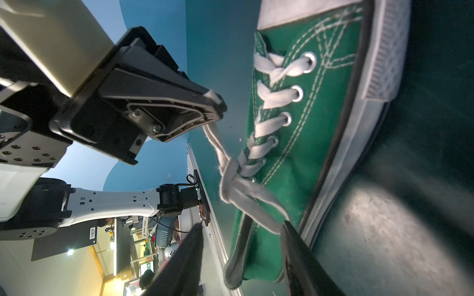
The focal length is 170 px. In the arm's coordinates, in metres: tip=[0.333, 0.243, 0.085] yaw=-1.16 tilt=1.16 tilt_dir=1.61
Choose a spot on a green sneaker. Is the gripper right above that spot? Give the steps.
Green sneaker: at (331, 47)
Where the gripper would land: (296, 210)
Error right in the image: about 0.024 m
Error up in the image: about 0.089 m
Image right, in the arm's axes = (cos(yaw), sin(yaw)) = (cos(-1.16), sin(-1.16)) = (0.399, -0.917)
Image up, in the arm's axes = (-sin(yaw), cos(yaw)) = (0.917, 0.399)
Move = error right * image right + error up * image up = 0.024 * (0.399, -0.917) + 0.089 * (0.917, 0.399) = (0.091, 0.014) m
Target = tip + move = (0.333, 0.243) + (0.091, 0.014) = (0.424, 0.257) m
Distance to move = sqrt(0.091^2 + 0.014^2) = 0.092 m
Lined up (within 0.02 m)? 0.092 >= 0.02, so no
